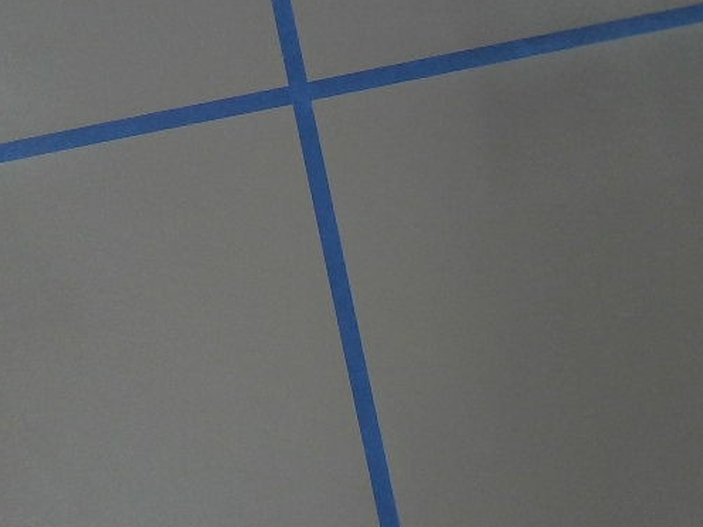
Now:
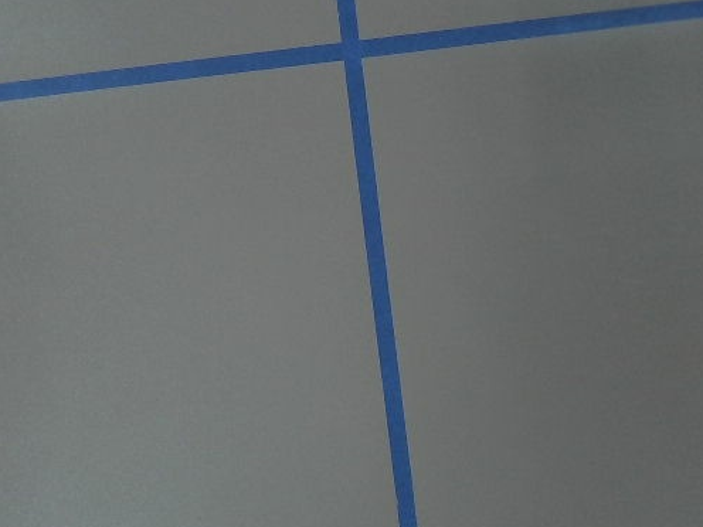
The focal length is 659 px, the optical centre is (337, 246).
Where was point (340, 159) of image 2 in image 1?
[298, 208]
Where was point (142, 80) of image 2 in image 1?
[80, 142]
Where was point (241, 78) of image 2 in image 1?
[185, 132]
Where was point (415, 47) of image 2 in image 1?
[367, 84]
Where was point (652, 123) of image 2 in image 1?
[625, 144]
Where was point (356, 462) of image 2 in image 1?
out of view
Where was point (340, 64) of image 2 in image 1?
[290, 108]
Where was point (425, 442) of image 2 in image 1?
[415, 508]
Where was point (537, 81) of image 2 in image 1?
[499, 109]
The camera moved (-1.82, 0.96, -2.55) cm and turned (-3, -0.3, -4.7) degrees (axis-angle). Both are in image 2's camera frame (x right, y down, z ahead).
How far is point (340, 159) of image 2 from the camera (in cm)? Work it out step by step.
In image 1: (298, 208)
Lens distortion: small
Without the rotation = (298, 208) rotated by (3, 0.3, 4.7) degrees = (306, 170)
Shift in x = 306 - 340 = -34 px
Pixels from centre = 306 - 337 = -31 px
Depth = (focal length * move right - pixels from centre * move ahead) / shift = (659 * (-1.82) - (-31) * (-2.55)) / (-34) = (-1199.38 - 79.05) / (-34) = -1278.43 / (-34) = 37.6 cm
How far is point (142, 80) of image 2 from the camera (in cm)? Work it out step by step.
In image 1: (80, 142)
Lens distortion: small
Without the rotation = (80, 142) rotated by (3, 0.3, 4.7) degrees = (92, 86)
Shift in x = 92 - 142 = -50 px
Pixels from centre = 92 - 337 = -245 px
Depth = (focal length * move right - pixels from centre * move ahead) / shift = (659 * (-1.82) - (-245) * (-2.55)) / (-50) = (-1199.38 - 624.75) / (-50) = -1824.13 / (-50) = 36.5 cm
